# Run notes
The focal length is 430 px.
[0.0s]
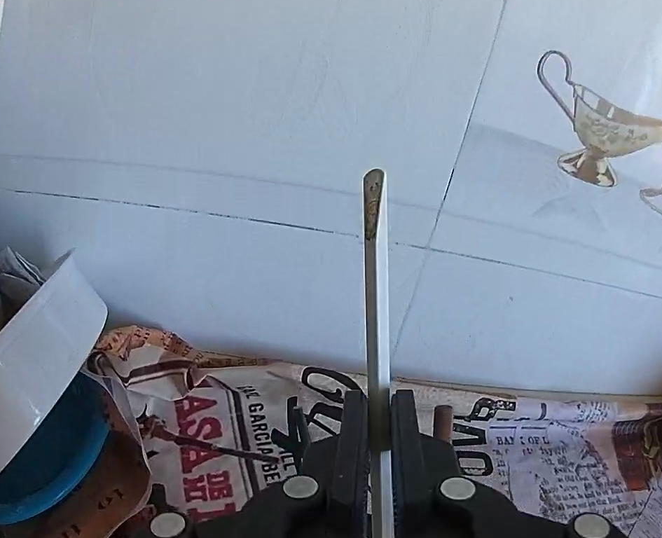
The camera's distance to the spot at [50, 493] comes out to 200 mm.
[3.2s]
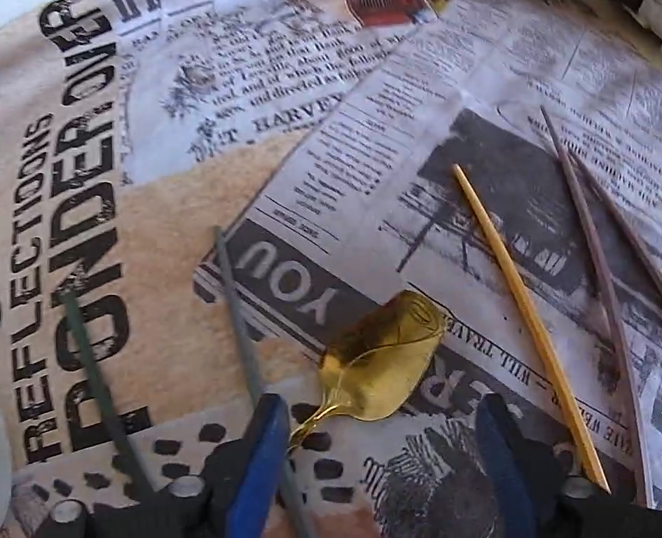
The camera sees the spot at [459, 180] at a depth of 175 mm.
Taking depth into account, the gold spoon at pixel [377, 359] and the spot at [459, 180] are 87 mm apart.
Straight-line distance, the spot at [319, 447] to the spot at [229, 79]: 189 mm.
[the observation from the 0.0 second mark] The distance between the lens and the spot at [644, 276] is 300 mm.
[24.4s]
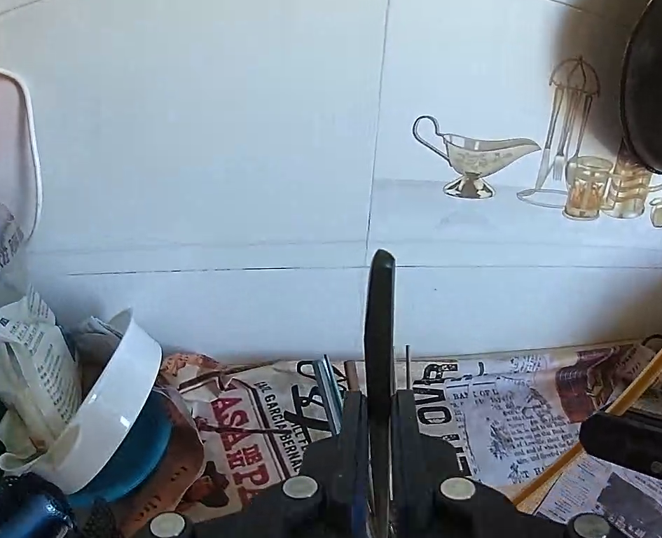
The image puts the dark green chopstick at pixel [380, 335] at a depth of 127 mm.
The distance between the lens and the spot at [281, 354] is 487 mm.
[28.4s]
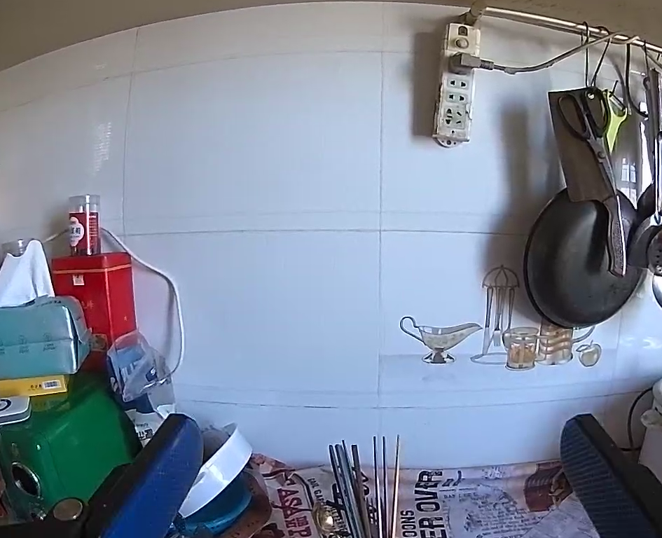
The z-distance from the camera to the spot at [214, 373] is 704 mm.
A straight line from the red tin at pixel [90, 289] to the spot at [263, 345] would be 300 mm long.
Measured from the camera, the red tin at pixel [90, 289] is 611 mm away.
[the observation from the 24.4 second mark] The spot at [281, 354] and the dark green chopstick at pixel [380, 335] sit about 375 mm from each other.
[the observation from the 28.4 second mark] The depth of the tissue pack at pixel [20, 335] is 490 mm.
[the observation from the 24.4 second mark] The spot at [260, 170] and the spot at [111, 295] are 218 mm apart.
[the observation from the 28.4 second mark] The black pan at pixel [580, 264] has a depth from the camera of 563 mm.
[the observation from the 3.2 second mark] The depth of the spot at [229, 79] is 217 mm.
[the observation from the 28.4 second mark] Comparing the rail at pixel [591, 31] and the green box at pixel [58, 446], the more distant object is the rail.
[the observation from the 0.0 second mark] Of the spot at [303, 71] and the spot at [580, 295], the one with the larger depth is the spot at [580, 295].
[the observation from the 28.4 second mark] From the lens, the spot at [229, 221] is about 673 mm away.
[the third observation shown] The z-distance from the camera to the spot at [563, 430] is 448 mm.
